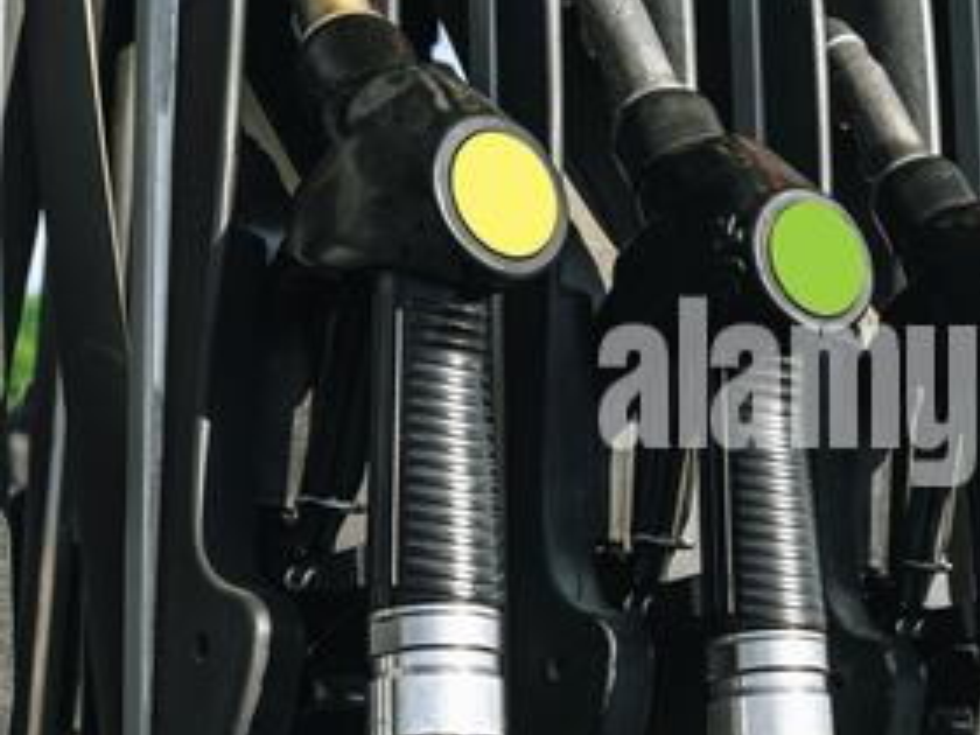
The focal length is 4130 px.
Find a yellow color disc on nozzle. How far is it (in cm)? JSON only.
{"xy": [505, 194], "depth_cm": 144.3}
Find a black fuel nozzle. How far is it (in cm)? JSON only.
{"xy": [747, 488], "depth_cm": 150.6}
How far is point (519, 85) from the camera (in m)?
1.563
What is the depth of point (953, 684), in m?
1.638
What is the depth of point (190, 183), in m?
1.530
